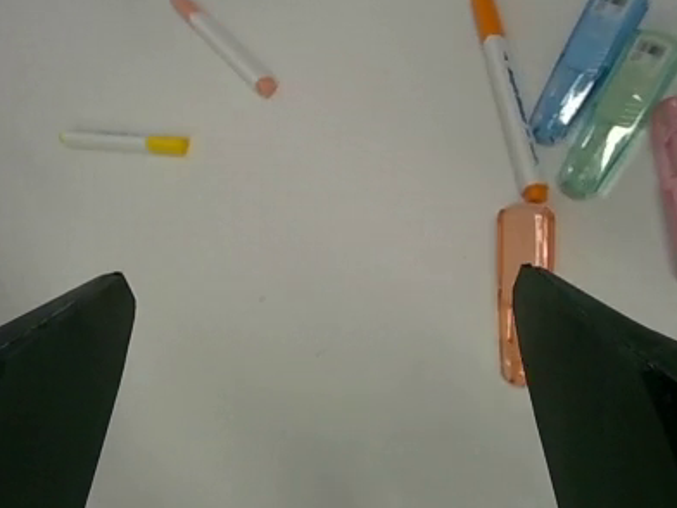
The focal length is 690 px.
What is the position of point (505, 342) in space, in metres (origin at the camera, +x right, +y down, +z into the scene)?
(0.079, 0.042, 0.327)

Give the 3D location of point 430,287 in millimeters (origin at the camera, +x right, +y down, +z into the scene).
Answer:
(47, 17, 353)

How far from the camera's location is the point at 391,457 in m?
0.349

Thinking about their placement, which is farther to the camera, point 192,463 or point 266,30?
point 266,30

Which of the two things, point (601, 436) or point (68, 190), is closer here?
point (601, 436)

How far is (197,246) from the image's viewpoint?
43.4 centimetres

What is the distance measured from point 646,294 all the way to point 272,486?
8.54 inches

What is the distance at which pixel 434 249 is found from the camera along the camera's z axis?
0.356 metres

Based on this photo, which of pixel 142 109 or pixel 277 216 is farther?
pixel 142 109

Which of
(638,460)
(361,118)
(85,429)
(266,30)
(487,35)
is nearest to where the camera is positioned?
(638,460)

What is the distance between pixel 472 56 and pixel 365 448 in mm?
215

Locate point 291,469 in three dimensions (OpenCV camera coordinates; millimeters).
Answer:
(-25, 114, 375)

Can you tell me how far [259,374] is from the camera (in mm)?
395

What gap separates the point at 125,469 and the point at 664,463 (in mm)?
403

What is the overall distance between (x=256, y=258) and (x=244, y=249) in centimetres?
1.1

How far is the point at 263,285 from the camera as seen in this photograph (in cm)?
40.4

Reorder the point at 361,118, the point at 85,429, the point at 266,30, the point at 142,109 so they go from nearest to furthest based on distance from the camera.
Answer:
the point at 85,429 → the point at 361,118 → the point at 266,30 → the point at 142,109

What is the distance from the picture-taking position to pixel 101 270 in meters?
0.472

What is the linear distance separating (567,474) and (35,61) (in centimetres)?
56.0

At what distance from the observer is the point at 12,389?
98 millimetres

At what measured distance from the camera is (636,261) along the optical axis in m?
0.308

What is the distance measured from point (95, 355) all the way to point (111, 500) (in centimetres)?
34.2

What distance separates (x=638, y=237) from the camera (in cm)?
30.9
